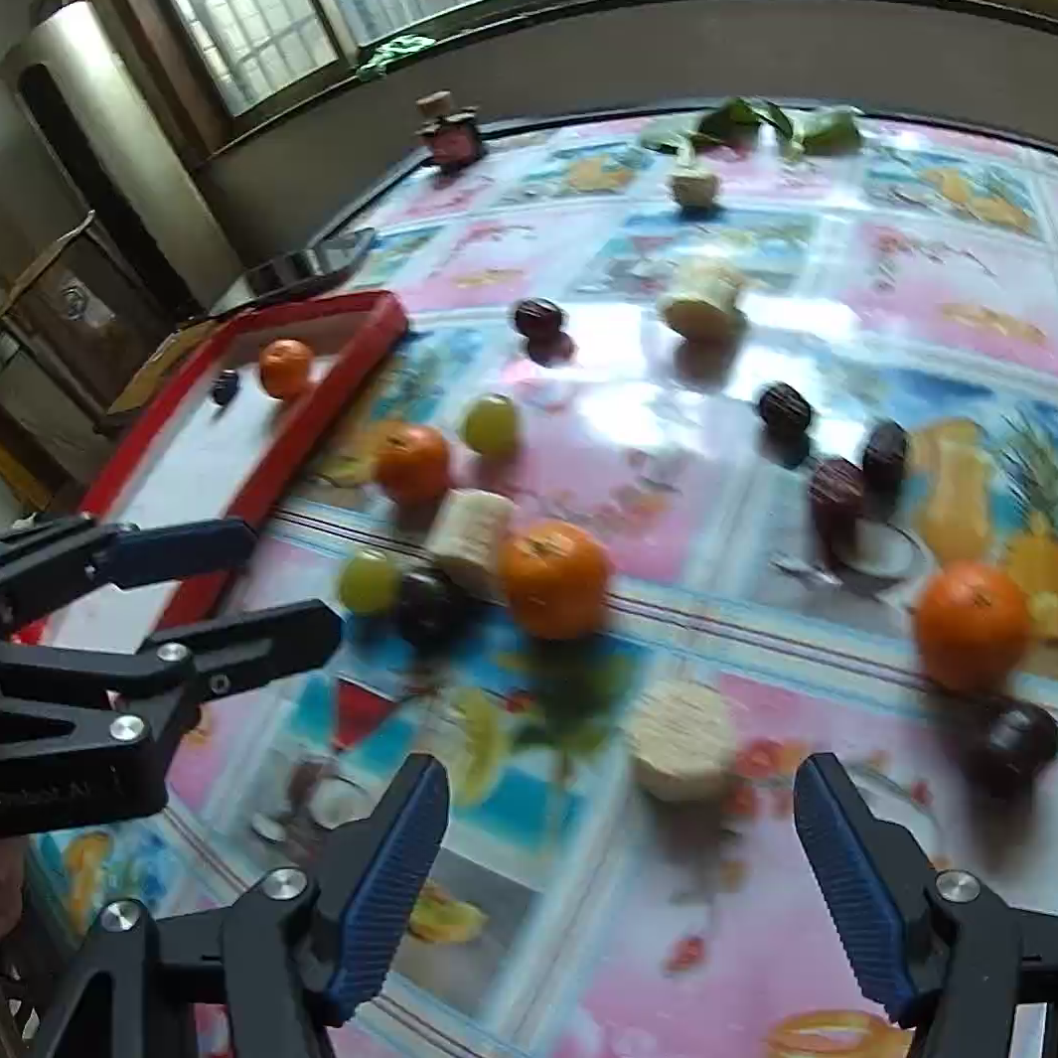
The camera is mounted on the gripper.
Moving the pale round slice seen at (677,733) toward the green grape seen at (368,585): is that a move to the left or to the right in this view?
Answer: Left
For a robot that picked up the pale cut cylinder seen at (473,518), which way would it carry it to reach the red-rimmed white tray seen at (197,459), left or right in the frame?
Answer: Left
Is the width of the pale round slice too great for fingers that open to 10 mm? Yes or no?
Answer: Yes
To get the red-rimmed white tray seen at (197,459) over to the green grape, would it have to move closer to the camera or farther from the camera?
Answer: Closer
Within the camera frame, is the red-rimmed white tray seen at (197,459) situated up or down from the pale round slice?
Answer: Up
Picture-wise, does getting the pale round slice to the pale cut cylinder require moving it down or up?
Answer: Up
